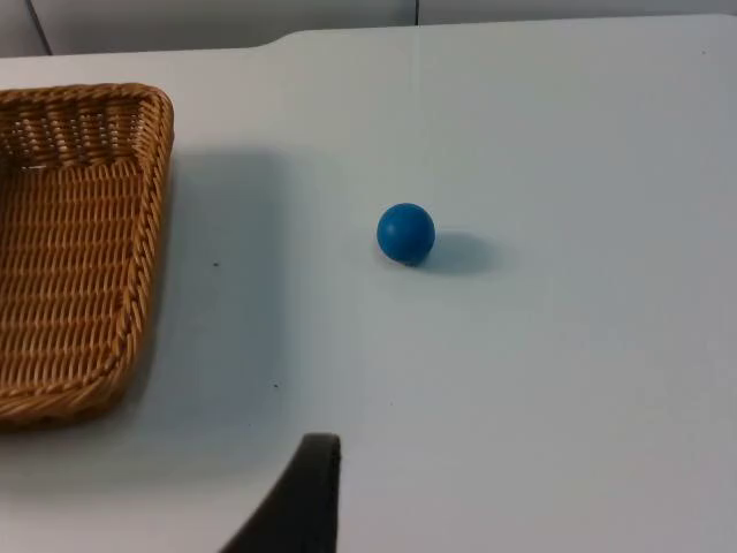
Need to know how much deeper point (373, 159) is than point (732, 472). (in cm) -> 19.2 cm
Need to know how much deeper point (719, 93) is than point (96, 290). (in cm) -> 15.1 cm
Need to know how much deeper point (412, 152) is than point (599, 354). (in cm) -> 14.0 cm
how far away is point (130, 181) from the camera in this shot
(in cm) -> 56.8 cm
